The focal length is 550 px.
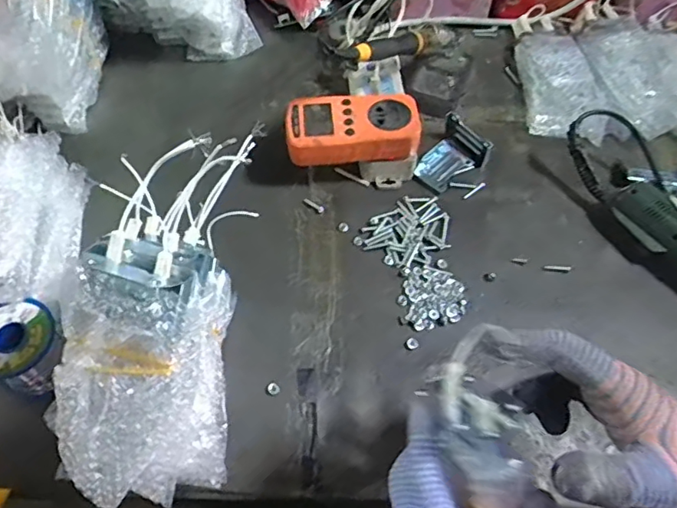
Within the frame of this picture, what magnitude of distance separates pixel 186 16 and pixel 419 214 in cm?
34.0

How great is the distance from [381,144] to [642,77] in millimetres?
325

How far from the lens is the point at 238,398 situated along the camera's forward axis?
0.45 metres

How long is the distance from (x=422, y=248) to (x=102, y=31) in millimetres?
462

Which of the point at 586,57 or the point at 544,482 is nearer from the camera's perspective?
the point at 544,482

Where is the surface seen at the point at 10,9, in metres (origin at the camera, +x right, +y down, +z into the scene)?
(-0.298, -0.222, 0.465)

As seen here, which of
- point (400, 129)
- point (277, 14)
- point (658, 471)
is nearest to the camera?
point (658, 471)

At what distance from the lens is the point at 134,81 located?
2.179 feet

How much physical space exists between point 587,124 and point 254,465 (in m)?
0.49

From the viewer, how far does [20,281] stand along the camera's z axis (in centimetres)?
41.3

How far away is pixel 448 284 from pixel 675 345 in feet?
0.64

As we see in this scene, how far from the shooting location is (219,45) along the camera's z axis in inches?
25.43

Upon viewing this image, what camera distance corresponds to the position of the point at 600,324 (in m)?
0.51

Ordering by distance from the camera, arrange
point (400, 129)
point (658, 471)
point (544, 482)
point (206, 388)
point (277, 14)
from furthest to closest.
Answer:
point (277, 14) → point (400, 129) → point (544, 482) → point (206, 388) → point (658, 471)

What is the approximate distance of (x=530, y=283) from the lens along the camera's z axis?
1.720 feet

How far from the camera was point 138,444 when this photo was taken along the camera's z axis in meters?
0.32

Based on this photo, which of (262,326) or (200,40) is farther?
(200,40)

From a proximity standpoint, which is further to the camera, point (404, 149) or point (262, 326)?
point (404, 149)

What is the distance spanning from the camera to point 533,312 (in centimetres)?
51.2

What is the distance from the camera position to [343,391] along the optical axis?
46.2 centimetres

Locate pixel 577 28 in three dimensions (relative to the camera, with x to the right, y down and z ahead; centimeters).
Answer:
(29.4, -27.9, 69.0)

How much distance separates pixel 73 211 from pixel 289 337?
0.24 metres

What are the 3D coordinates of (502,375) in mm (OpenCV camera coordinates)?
(96, 72, 339)
